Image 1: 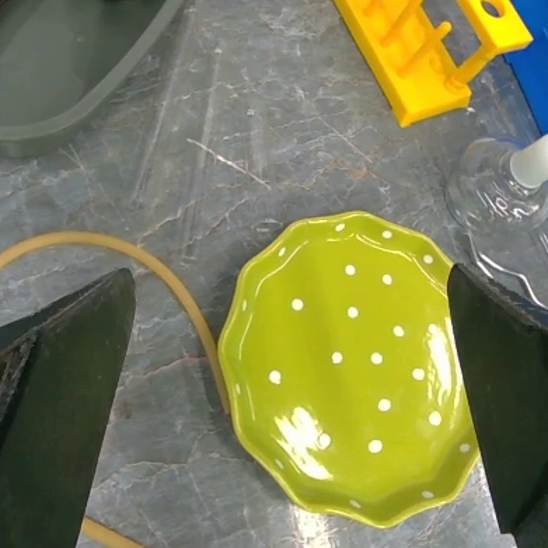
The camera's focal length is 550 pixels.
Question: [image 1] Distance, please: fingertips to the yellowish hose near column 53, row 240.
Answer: Roughly 24.0 cm.

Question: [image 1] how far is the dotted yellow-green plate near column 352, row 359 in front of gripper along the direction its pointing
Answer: Roughly 7.6 cm.

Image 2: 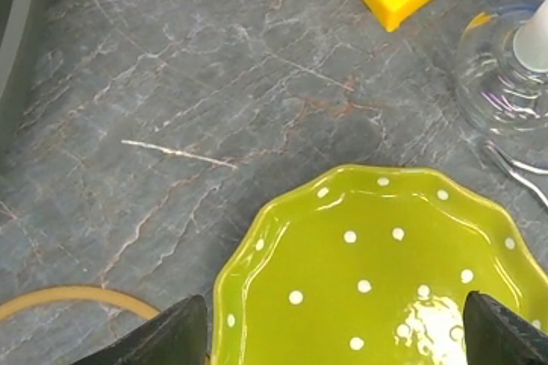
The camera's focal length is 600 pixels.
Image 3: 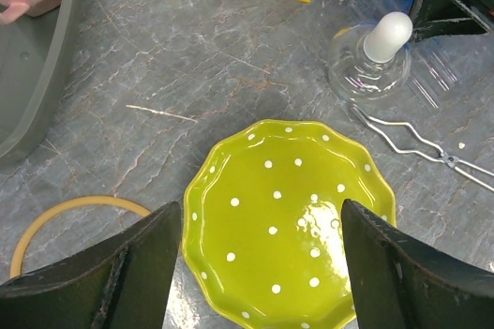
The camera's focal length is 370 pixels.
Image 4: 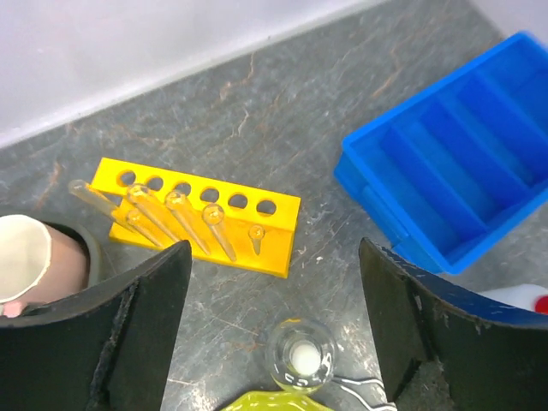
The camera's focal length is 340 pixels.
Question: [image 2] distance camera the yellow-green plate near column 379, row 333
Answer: Roughly 33.9 cm.

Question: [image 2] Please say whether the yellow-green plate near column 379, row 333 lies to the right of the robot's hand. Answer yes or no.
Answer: Yes.

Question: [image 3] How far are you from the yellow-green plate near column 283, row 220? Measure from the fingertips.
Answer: Roughly 19.3 cm.

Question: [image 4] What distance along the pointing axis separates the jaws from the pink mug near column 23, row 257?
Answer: Roughly 9.9 cm.

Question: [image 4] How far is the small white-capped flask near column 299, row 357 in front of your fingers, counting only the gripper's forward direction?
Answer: Roughly 0.7 cm.

